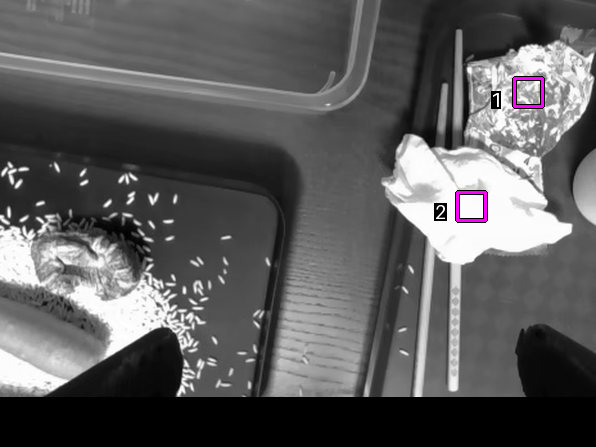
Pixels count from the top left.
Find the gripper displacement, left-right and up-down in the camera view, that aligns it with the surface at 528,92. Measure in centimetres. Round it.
I'd say 11 centimeters right and 2 centimeters up.

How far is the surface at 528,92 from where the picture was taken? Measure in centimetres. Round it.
The surface at 528,92 sits about 25 centimeters away.

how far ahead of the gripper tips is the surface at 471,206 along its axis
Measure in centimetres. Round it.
Looks like 15 centimeters.

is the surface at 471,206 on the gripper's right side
yes

